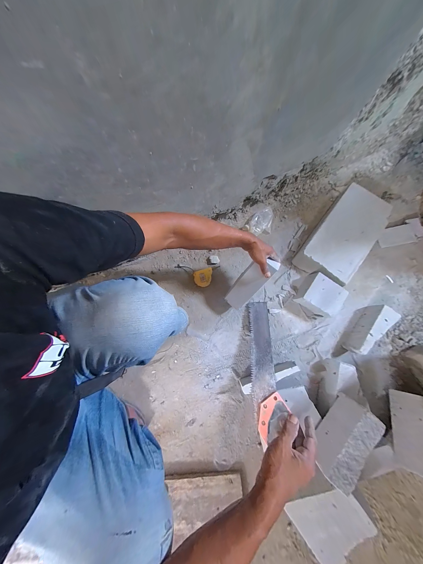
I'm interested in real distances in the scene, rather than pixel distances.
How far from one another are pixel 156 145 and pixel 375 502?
1173 millimetres

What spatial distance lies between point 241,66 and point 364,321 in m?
0.80

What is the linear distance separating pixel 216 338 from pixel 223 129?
598 millimetres

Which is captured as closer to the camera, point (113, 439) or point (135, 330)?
point (135, 330)

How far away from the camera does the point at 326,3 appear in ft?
0.81

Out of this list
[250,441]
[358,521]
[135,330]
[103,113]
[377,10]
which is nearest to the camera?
[135,330]

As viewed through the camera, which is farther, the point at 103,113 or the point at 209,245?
the point at 209,245

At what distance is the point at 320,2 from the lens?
0.24m

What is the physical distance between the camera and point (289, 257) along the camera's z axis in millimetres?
734

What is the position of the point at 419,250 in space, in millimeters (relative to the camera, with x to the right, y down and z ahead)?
(879, -133, 750)

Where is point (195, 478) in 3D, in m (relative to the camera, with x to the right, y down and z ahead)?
(-0.051, 0.624, 0.563)

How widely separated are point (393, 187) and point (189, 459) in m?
1.40

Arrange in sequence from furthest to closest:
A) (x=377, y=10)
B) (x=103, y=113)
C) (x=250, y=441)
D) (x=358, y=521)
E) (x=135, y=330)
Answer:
(x=250, y=441) > (x=358, y=521) > (x=377, y=10) > (x=103, y=113) > (x=135, y=330)

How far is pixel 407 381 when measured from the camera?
2.061 feet

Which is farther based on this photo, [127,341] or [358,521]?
[358,521]

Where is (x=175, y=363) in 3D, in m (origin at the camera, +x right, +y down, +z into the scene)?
(-0.130, 0.293, 0.643)

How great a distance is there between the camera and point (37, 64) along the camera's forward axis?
19.3cm

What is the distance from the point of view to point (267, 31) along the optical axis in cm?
24.4

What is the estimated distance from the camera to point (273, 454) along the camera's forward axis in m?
0.29

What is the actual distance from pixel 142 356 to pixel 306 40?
1.776 ft

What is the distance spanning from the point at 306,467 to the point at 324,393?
1.308ft

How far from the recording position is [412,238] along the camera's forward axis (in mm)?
729

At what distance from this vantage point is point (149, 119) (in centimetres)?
28.7
